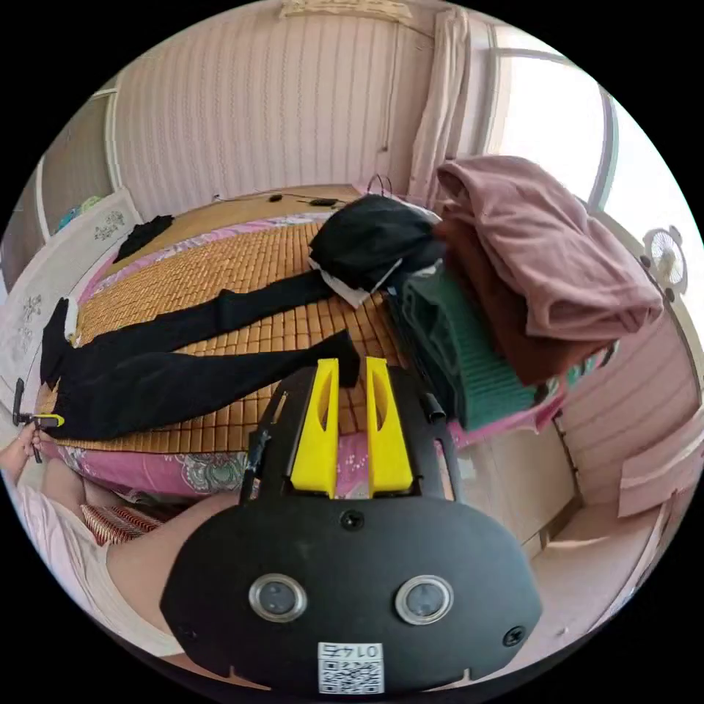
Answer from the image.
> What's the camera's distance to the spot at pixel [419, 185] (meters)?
~1.374 meters
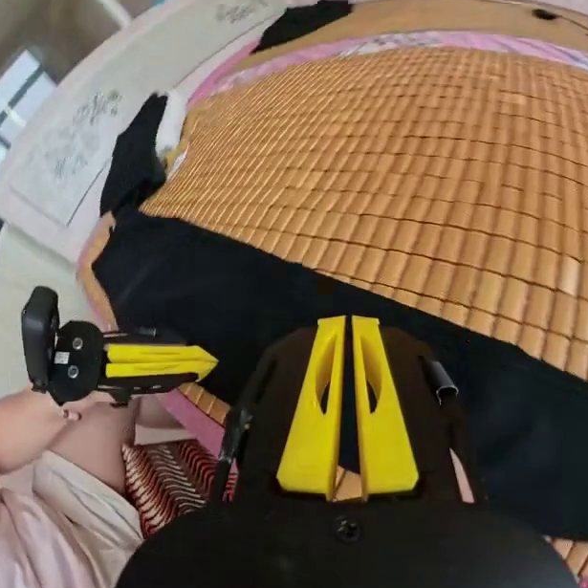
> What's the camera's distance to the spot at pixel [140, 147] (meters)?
~0.632 meters
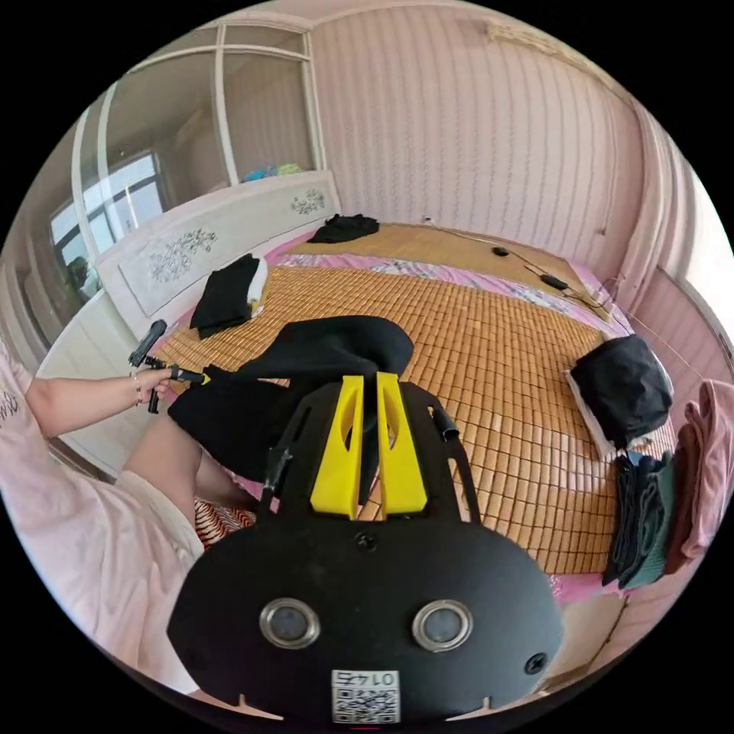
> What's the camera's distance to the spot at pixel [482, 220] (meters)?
~1.327 meters
